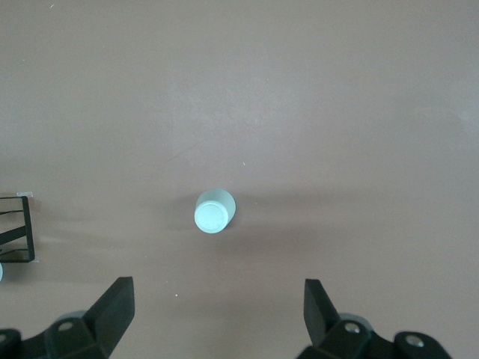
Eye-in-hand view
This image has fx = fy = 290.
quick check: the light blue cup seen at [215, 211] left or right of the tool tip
left

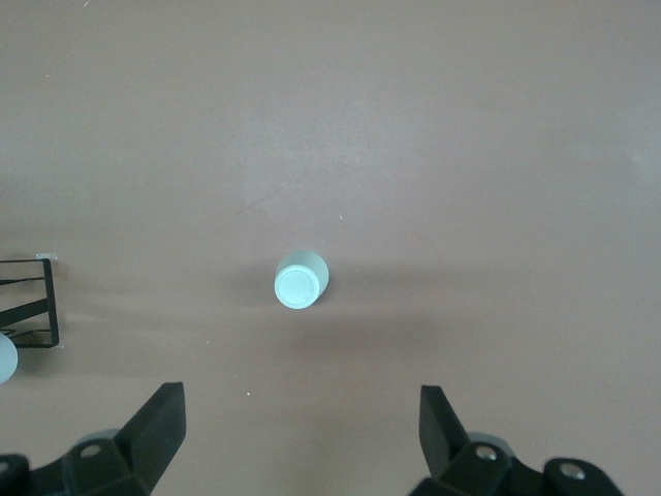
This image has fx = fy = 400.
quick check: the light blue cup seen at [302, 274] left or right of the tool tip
left

